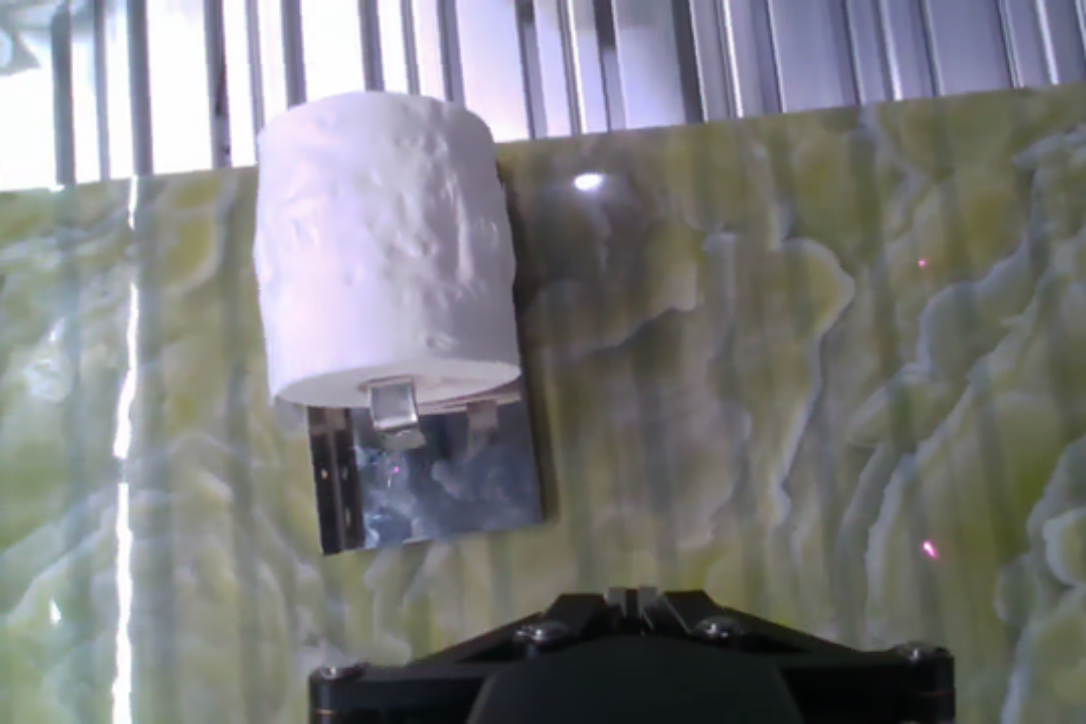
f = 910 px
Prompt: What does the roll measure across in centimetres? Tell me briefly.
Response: Something like 9.8 centimetres.

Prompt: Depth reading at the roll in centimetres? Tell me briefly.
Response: Depth: 33.3 centimetres.

